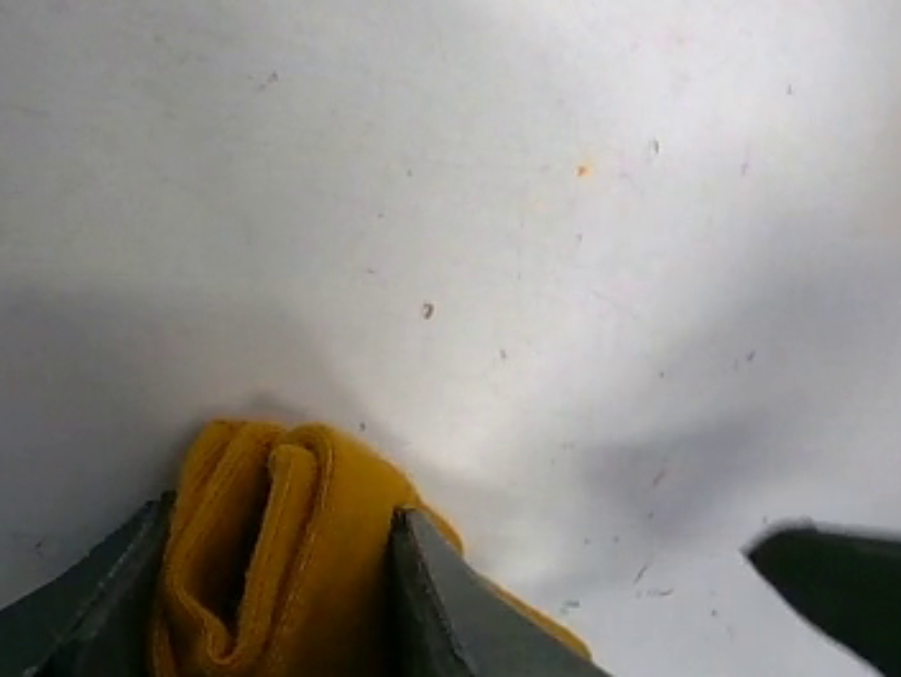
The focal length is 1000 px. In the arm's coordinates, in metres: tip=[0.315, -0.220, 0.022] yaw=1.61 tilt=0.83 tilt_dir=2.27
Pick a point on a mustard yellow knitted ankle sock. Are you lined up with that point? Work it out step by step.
Mustard yellow knitted ankle sock: pixel (271, 629)
Going straight down, the gripper lands at: (229, 492)
Gap right in the picture ≈ -0.019 m (measured in the arm's xy plane; from this camera angle, the point appears right of the landing spot)
Gap up in the picture ≈ 0.003 m
Picture right, in the arm's axes = (cos(yaw), sin(yaw)) = (cos(1.61), sin(1.61)) = (-0.039, 0.999)
Picture up, in the arm's axes = (-sin(yaw), cos(yaw)) = (-0.999, -0.039)
Move = gap right · picture right + gap up · picture up = -0.019 · (-0.039, 0.999) + 0.003 · (-0.999, -0.039) = (-0.002, -0.019) m
Target = tip + move = (0.315, -0.220) + (-0.002, -0.019) = (0.313, -0.239) m
Distance to move = √((-0.002)² + (-0.019)²) = 0.019 m
Lined up (within 0.02 m)? 0.019 < 0.02, so yes
